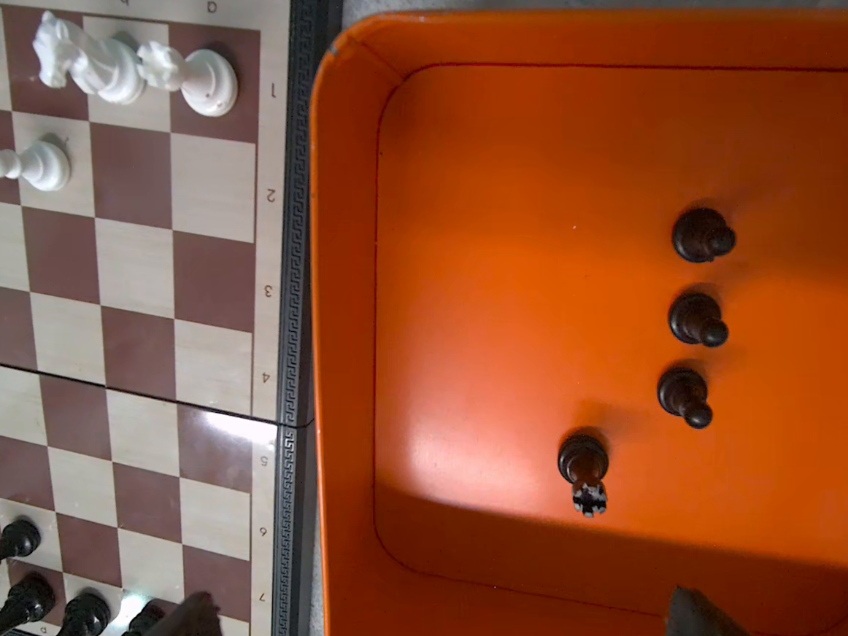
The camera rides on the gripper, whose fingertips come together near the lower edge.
Give the fingertip-relative position of the orange tray near x=342, y=287, gripper frame. Answer: It's 27 mm to the left, 36 mm up and 72 mm forward.
